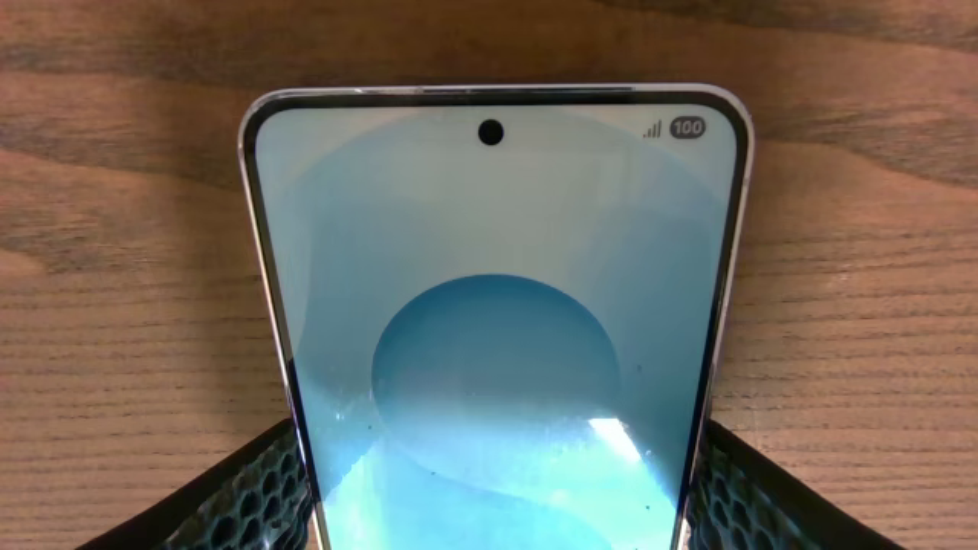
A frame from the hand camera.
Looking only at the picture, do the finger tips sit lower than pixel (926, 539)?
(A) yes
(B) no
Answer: B
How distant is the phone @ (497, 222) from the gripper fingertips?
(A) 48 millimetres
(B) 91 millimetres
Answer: A
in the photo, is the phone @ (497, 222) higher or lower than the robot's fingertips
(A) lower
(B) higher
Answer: B
